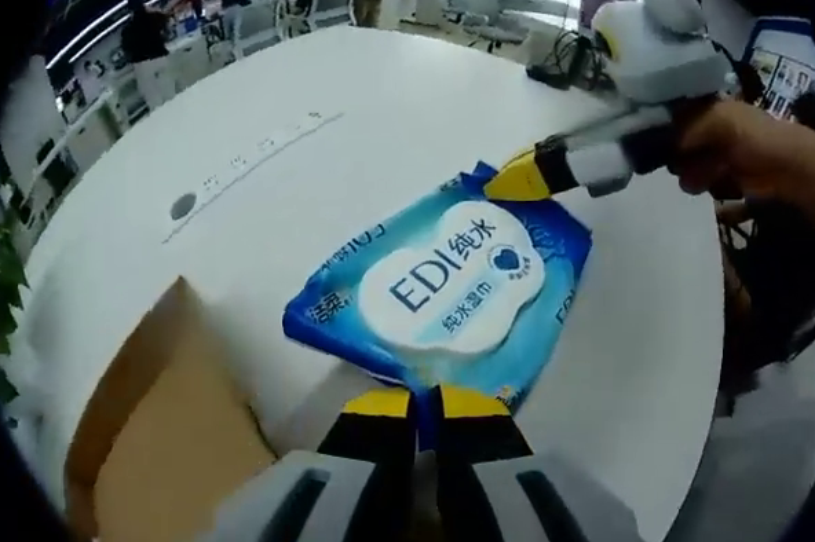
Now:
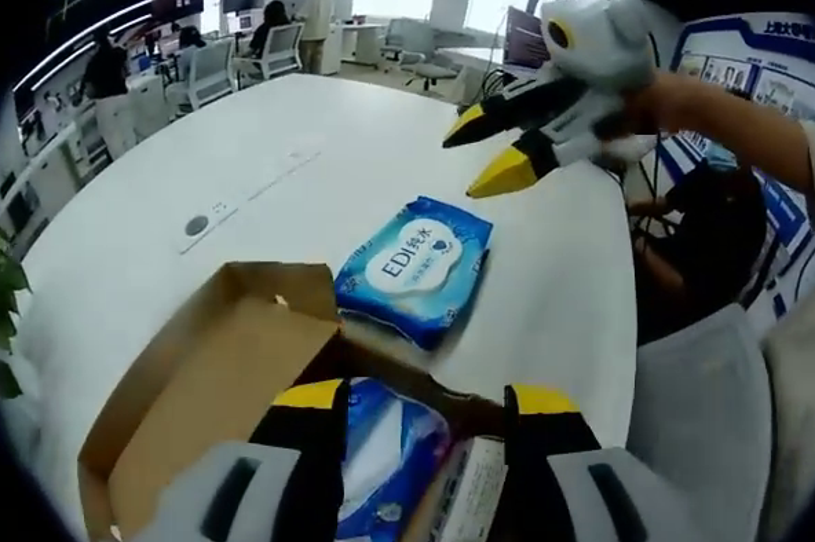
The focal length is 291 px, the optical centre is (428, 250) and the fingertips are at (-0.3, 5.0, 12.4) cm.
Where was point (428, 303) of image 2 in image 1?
[467, 377]
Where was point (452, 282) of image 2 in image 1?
[516, 340]
